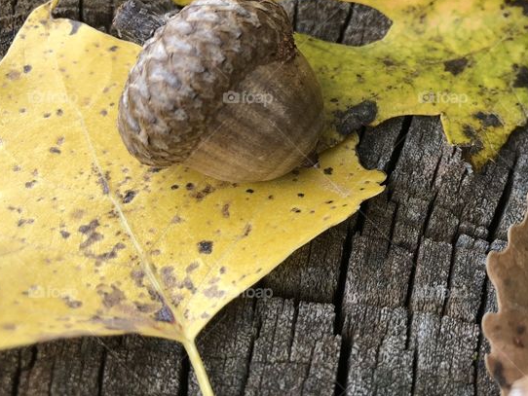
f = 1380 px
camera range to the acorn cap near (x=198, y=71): 0.14 metres
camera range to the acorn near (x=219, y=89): 0.14 metres
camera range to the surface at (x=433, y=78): 0.16 metres
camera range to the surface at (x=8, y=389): 0.14 metres
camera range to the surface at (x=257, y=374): 0.14 metres
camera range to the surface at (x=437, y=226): 0.15 metres
